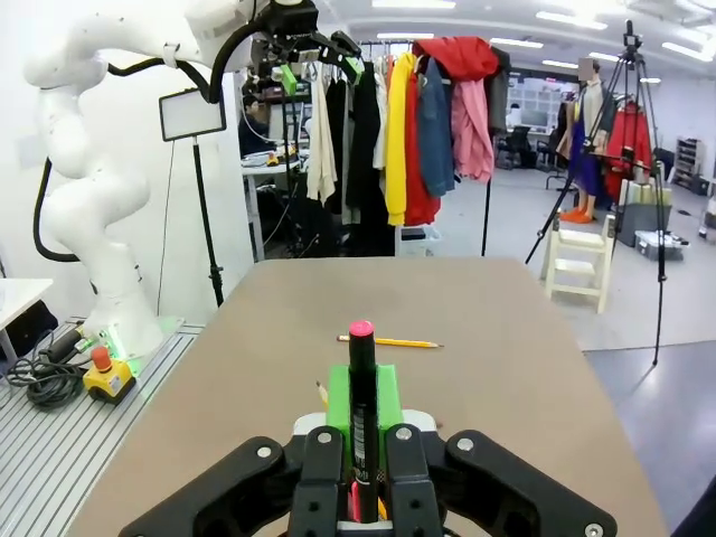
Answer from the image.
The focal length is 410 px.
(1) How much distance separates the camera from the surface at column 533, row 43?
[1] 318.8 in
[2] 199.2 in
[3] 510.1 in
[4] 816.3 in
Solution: [2] 199.2 in
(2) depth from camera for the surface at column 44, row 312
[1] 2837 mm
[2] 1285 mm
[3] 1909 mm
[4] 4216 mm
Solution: [2] 1285 mm
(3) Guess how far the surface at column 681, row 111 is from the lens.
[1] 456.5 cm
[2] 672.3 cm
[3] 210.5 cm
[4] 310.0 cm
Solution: [1] 456.5 cm
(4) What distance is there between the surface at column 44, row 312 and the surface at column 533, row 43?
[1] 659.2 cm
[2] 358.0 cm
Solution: [1] 659.2 cm
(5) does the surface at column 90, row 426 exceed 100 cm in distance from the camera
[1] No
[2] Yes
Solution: [1] No
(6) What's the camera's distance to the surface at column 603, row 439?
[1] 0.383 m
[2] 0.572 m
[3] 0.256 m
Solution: [1] 0.383 m
